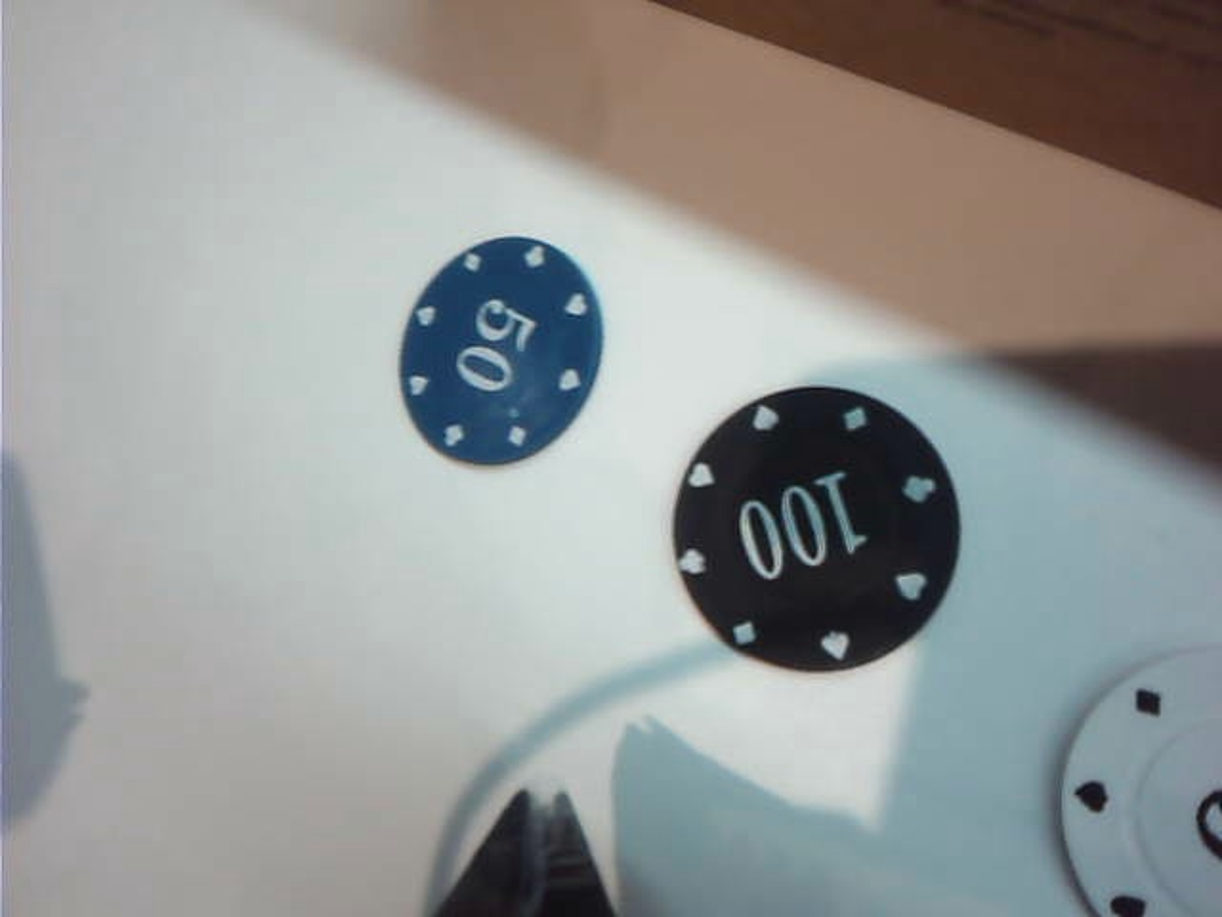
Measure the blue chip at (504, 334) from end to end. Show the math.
Physical size ~ 3.9 cm
Endpoints: (479, 463), (524, 237)
Apparent size = sqrt((524 - 479)**2 + (463 - 237)**2) = 230 px
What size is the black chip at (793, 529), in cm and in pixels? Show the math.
Physical size ~ 3.9 cm
Endpoints: (674, 529), (959, 529)
Apparent size = 959 - 674 = 285 px
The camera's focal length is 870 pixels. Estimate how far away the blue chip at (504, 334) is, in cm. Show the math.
Depth = focal length * physical size / apparent size = 870 * 3.9 / 230 = 14.8 cm
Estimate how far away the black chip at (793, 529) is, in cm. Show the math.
Depth = focal length * physical size / apparent size = 870 * 3.9 / 285 = 11.9 cm
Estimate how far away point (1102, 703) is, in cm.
10.1
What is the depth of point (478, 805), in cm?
13.6
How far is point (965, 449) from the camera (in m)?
0.113
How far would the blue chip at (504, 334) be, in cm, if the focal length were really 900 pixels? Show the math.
Depth = focal length * physical size / apparent size = 900 * 3.9 / 230 = 15.3 cm
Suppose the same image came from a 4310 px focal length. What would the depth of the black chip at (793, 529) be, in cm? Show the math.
Depth = focal length * physical size / apparent size = 4310 * 3.9 / 285 = 59.0 cm
